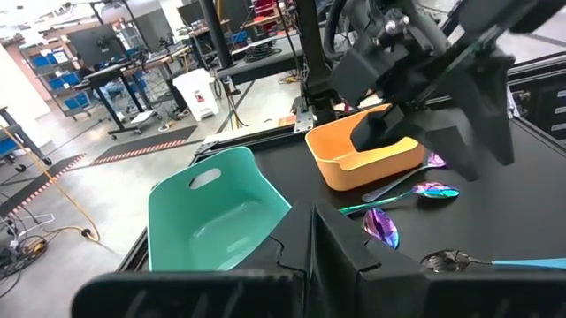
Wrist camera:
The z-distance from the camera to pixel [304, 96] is 0.70 meters.
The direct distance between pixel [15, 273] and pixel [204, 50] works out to 3.82 meters.
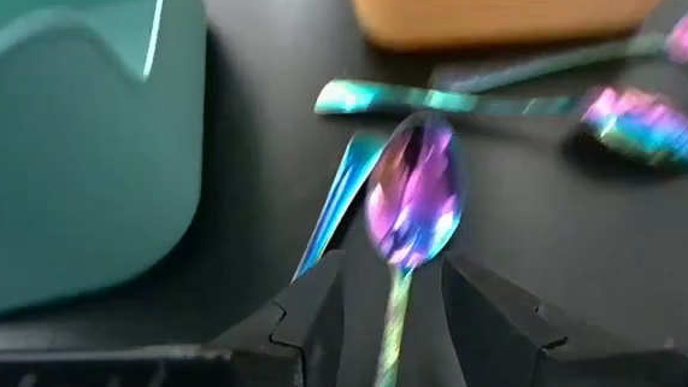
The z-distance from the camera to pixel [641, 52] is 0.22 meters.
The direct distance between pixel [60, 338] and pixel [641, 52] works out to 0.34 meters.
